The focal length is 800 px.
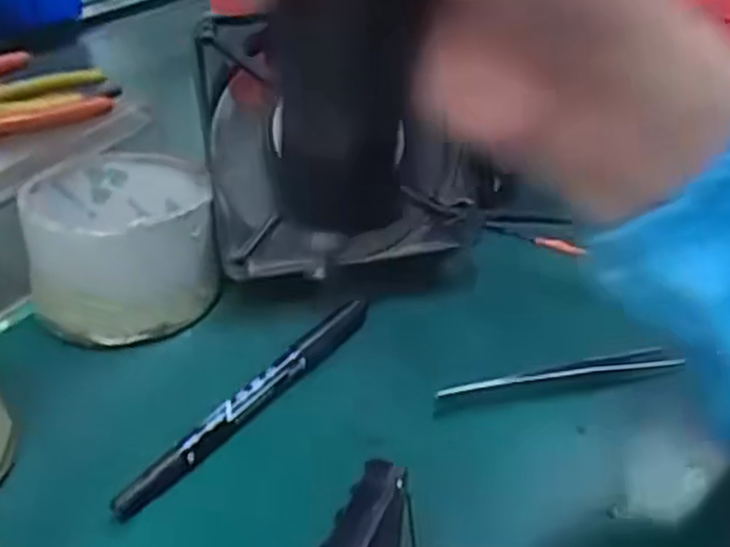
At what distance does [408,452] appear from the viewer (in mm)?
289

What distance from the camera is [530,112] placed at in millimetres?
185

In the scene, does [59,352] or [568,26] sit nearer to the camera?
[568,26]

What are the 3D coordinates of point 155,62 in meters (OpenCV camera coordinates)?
(-0.228, -0.230, 0.876)

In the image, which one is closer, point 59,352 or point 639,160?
point 639,160

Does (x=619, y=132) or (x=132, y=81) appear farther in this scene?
(x=132, y=81)

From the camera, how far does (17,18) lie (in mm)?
816

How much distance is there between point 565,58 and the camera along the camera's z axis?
0.566 ft

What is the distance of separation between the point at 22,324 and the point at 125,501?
0.432 feet

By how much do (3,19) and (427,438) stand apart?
730 millimetres

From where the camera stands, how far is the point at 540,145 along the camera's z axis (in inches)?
7.57

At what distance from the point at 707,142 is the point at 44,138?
325 millimetres

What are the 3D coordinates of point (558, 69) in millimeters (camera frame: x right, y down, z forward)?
(43, -45, 175)

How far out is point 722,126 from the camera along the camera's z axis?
185 millimetres

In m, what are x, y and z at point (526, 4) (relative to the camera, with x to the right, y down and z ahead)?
(0.034, -0.056, 0.165)

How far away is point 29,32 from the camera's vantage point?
2.758 feet

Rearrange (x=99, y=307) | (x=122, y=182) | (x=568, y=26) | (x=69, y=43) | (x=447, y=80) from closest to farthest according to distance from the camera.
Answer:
(x=568, y=26) → (x=447, y=80) → (x=99, y=307) → (x=122, y=182) → (x=69, y=43)

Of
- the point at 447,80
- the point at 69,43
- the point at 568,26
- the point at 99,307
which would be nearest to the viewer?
the point at 568,26

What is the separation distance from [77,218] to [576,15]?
0.289 meters

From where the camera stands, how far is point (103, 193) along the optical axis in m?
0.392

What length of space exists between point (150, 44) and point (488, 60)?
29.84 inches

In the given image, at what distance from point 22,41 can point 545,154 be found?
79.2 centimetres

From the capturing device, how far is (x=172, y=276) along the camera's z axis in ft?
1.147
